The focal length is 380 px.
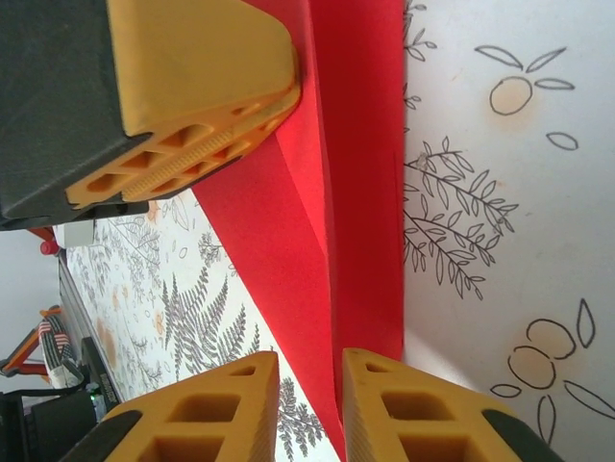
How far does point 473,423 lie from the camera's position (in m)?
0.061

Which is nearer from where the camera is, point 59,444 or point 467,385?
point 467,385

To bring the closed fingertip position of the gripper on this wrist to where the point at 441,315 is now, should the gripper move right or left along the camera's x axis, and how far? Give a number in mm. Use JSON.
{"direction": "right", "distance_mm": 34}

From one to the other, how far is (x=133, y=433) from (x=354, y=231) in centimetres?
6.7

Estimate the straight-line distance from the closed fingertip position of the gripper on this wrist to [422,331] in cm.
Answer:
3.2

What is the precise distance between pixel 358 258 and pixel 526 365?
0.150 feet

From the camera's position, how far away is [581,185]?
0.072 metres

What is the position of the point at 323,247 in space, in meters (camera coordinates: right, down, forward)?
(0.005, 0.006, 0.123)

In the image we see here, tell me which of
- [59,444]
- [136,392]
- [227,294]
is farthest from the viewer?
[59,444]

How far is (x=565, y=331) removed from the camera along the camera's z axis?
0.076m

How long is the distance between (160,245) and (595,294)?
9.10 inches

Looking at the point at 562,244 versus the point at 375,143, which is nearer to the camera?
the point at 562,244

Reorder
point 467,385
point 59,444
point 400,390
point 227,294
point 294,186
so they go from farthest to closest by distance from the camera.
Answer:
point 59,444 → point 227,294 → point 294,186 → point 467,385 → point 400,390

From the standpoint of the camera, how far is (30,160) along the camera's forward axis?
2.98 inches

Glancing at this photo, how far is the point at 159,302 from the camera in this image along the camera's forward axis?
0.850 feet

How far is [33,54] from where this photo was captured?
73 millimetres

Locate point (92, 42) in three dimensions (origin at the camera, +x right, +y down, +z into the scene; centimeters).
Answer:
(-4.1, -3.5, 7.1)

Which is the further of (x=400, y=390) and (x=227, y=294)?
(x=227, y=294)

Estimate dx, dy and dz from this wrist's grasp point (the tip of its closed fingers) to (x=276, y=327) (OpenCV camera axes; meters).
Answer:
(-0.013, 0.004, 0.055)

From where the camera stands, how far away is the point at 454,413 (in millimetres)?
64

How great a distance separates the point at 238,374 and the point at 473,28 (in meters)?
0.092

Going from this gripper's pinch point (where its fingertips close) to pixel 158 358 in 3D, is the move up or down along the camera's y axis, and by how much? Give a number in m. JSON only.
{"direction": "down", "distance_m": 0.059}

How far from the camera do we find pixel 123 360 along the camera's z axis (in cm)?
34.8

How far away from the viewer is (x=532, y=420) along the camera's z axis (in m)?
0.083

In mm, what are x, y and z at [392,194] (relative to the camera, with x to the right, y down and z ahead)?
(22, -9, 101)

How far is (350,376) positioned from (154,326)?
0.758 ft

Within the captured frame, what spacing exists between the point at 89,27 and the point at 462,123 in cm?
8.1
